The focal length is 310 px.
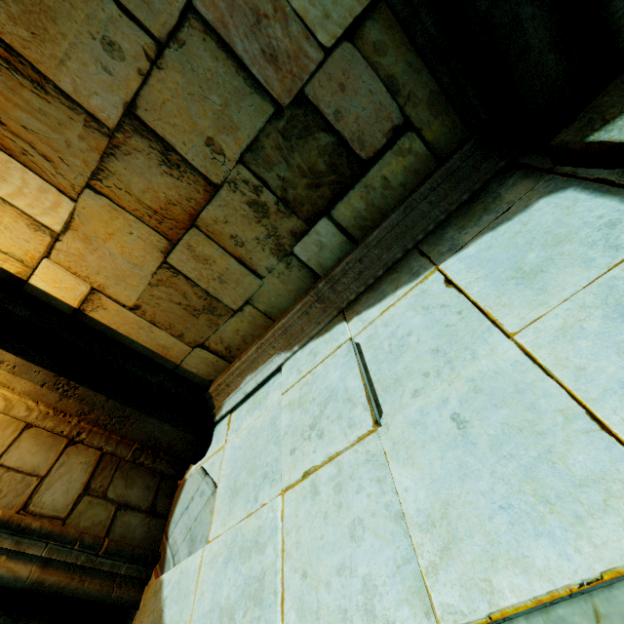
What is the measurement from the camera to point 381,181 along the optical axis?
2.41m

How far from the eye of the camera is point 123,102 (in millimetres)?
2029

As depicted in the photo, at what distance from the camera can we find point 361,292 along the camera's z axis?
2547 mm

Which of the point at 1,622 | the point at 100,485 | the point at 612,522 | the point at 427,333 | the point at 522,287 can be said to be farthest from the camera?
the point at 100,485

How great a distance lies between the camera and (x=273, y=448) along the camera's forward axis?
7.47 ft

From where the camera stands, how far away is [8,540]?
2.09 meters

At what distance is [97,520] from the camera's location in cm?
251

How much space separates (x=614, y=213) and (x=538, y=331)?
0.67 m

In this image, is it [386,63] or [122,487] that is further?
[122,487]

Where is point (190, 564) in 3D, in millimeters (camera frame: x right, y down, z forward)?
(-847, 1758, 2176)

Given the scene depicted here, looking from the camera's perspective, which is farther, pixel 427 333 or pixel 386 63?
pixel 386 63

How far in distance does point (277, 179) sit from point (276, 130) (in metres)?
0.32

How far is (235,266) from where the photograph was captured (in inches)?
105

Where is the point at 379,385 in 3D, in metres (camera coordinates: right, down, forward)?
(0.41, 0.44, 1.88)

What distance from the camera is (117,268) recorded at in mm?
2605

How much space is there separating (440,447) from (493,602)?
50cm

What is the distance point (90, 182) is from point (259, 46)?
1.50 metres

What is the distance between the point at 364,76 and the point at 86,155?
6.46 feet

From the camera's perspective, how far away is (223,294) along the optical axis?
281 centimetres

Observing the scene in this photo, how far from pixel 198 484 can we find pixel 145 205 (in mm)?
2429

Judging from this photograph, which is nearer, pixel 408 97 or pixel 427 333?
pixel 427 333

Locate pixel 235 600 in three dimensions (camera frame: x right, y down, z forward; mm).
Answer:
(-416, 1565, 1694)

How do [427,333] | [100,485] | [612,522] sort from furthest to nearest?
[100,485]
[427,333]
[612,522]
